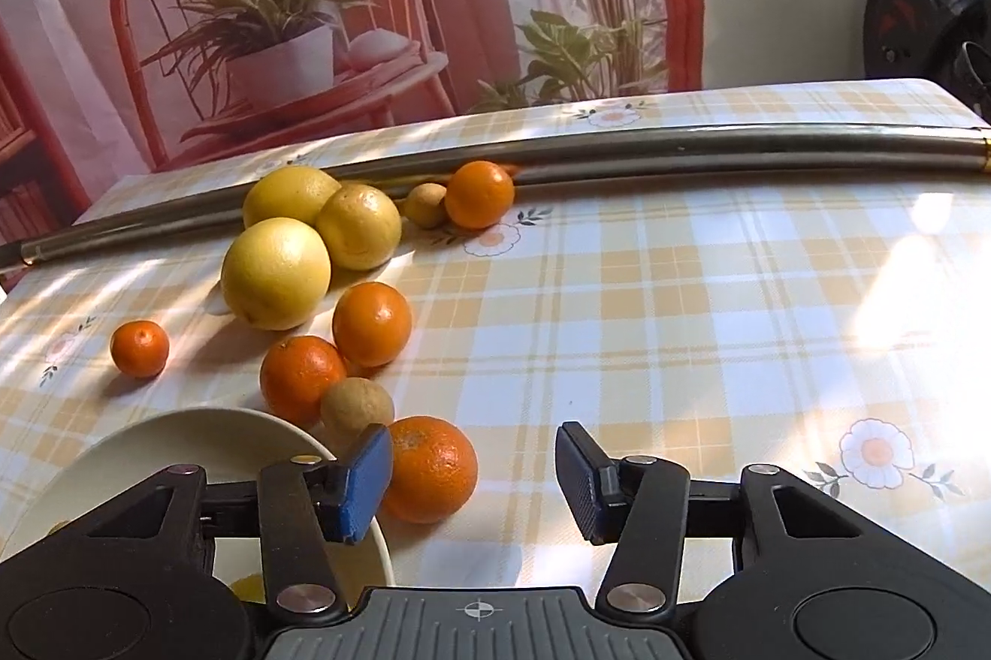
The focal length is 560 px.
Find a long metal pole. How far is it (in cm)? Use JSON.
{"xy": [650, 152], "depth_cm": 29.5}
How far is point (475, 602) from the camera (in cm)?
5.8
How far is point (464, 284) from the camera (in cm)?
27.4
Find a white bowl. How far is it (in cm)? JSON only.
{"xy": [233, 443], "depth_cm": 20.1}
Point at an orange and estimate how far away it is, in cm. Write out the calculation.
Location: (433, 480)
Endpoints: (426, 524), (437, 418)
Span in pixels = √((437 − 426)² + (524 − 418)²) = 107 px
Physical span ≈ 3.5 cm
Distance from the camera = focal length × physical span ÷ span in pixels = 560 × 3.5 ÷ 107 = 18.3 cm
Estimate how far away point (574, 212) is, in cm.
30.0
